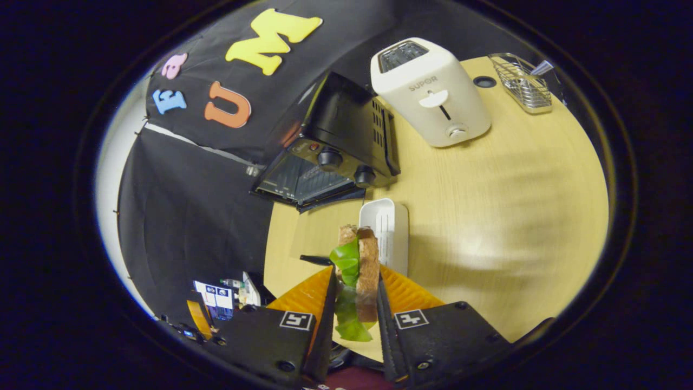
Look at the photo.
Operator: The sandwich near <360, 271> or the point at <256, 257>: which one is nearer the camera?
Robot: the sandwich near <360, 271>
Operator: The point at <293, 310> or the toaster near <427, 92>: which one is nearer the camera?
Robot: the point at <293, 310>
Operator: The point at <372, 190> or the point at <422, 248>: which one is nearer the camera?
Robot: the point at <422, 248>
